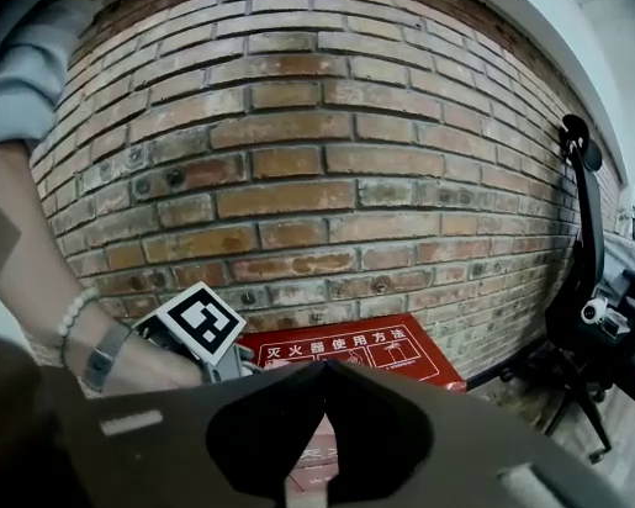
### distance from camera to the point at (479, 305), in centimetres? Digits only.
43.3

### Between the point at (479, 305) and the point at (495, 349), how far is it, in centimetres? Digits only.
37.2

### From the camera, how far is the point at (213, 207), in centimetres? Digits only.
30.0

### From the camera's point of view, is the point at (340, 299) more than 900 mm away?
No.

